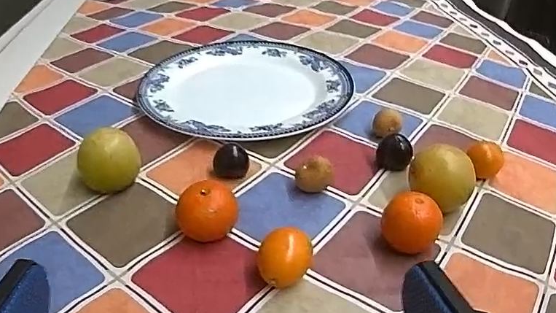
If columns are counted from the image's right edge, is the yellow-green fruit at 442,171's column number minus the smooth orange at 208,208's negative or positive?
negative
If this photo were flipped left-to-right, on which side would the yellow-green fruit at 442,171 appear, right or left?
left
